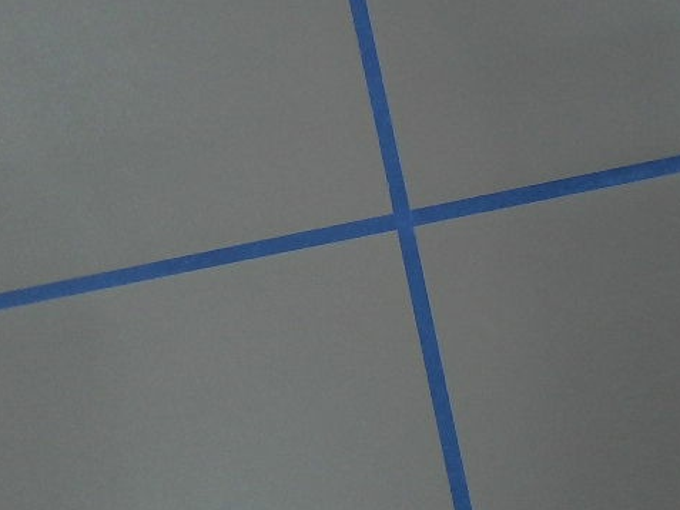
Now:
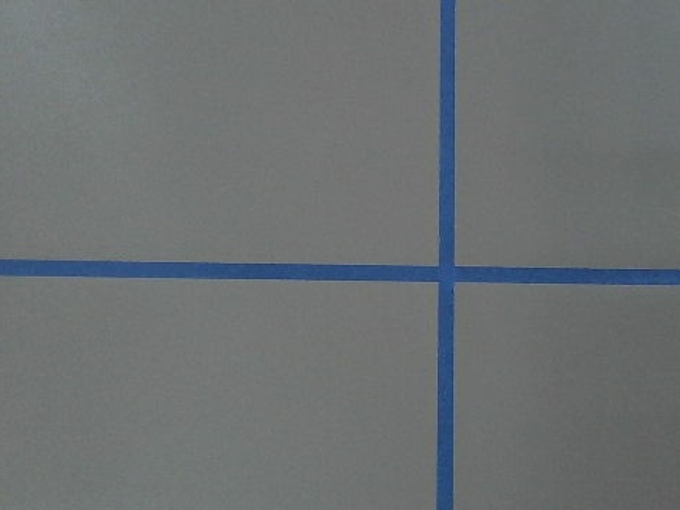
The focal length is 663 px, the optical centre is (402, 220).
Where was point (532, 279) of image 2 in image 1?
[495, 206]
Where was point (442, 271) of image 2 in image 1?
[398, 218]
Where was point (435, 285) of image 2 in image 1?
[394, 234]
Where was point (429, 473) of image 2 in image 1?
[428, 427]
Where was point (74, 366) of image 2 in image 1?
[56, 391]
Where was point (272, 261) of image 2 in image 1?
[223, 245]
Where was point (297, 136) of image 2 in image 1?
[217, 110]
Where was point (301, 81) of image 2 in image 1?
[209, 52]
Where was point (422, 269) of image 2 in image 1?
[377, 221]
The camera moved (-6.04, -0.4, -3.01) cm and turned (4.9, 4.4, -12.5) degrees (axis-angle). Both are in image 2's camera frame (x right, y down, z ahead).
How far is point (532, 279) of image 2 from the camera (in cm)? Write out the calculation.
Same point in image 1: (495, 206)
Lens distortion: small
Without the rotation = (495, 206) rotated by (-4.9, -4.4, 12.5) degrees = (439, 277)
Parallax in x = 439 - 532 = -93 px
Pixels from centre = 439 - 402 = 37 px
Depth = (focal length * move right - pixels from centre * move ahead) / parallax = (663 * (-6.04) - 37 * (-3.01)) / (-93) = (-4004.52 - (-111.37)) / (-93) = -3893.15 / (-93) = 41.9 cm
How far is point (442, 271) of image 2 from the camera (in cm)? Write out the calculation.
Same point in image 1: (398, 218)
Lens distortion: small
Without the rotation = (398, 218) rotated by (-4.9, -4.4, 12.5) degrees = (342, 268)
Parallax in x = 342 - 442 = -100 px
Pixels from centre = 342 - 402 = -60 px
Depth = (focal length * move right - pixels from centre * move ahead) / parallax = (663 * (-6.04) - (-60) * (-3.01)) / (-100) = (-4004.52 - 180.6) / (-100) = -4185.12 / (-100) = 41.9 cm
